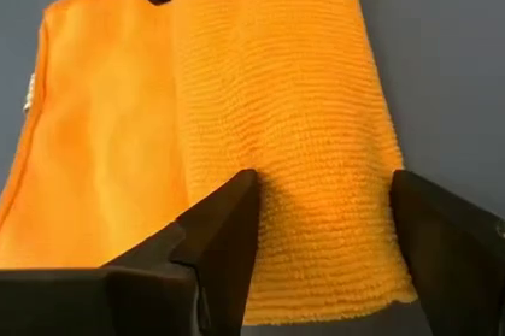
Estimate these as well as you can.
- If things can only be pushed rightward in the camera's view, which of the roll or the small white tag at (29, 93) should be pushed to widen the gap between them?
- The roll
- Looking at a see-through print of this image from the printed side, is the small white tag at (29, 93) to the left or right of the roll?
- Left
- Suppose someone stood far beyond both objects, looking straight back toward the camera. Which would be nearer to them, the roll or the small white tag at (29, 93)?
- The small white tag
